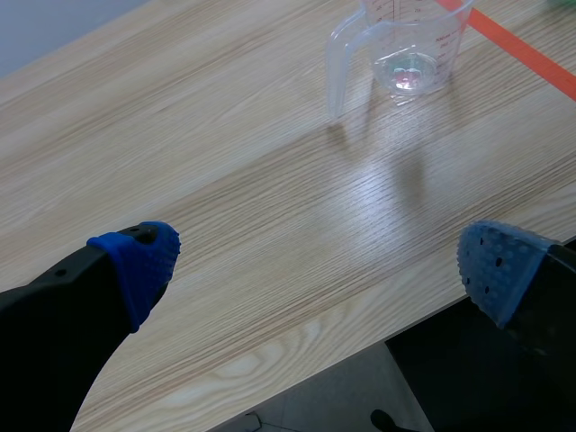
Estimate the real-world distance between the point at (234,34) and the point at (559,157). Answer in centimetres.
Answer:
38.6 centimetres
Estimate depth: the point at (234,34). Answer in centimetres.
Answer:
45.3 centimetres
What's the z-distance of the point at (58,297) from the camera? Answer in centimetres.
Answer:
6.7 centimetres
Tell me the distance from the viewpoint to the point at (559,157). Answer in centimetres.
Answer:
27.7 centimetres
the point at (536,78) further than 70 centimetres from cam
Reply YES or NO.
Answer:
NO
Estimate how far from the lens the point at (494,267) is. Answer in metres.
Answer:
0.092 metres
